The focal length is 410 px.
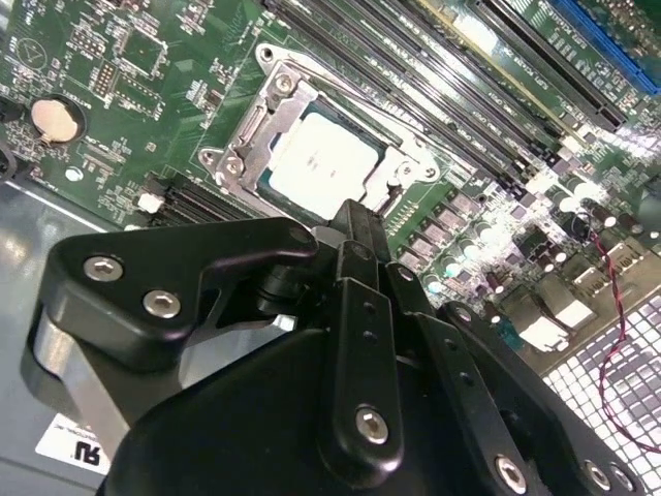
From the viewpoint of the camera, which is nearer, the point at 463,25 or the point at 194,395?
the point at 194,395

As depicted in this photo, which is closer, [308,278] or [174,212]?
[308,278]

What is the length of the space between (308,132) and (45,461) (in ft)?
0.514

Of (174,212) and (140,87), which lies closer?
(140,87)

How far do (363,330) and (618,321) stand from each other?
0.621 ft

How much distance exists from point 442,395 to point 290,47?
0.512ft

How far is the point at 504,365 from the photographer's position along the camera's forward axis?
0.329ft

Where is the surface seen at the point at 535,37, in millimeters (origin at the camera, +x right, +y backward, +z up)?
(86, -169, 87)

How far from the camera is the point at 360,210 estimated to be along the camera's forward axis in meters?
0.155

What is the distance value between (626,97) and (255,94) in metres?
0.171

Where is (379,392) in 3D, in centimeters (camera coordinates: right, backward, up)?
(0.9, -7.0, -2.5)

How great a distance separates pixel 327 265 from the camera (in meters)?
0.118

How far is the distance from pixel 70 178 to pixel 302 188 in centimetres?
11.8

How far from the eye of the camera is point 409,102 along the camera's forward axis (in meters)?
0.187

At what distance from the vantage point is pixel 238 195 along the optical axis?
211mm

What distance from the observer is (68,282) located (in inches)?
2.56

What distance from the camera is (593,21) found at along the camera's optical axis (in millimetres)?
161

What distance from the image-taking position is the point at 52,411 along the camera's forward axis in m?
0.140

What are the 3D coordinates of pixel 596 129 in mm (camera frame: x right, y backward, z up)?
(129, -195, 56)

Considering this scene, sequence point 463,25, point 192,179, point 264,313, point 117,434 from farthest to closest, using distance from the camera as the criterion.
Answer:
point 192,179 → point 463,25 → point 264,313 → point 117,434

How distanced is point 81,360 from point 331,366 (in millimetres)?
42

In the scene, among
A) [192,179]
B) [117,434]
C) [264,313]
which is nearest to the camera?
[117,434]

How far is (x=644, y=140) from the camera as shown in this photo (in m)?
0.197
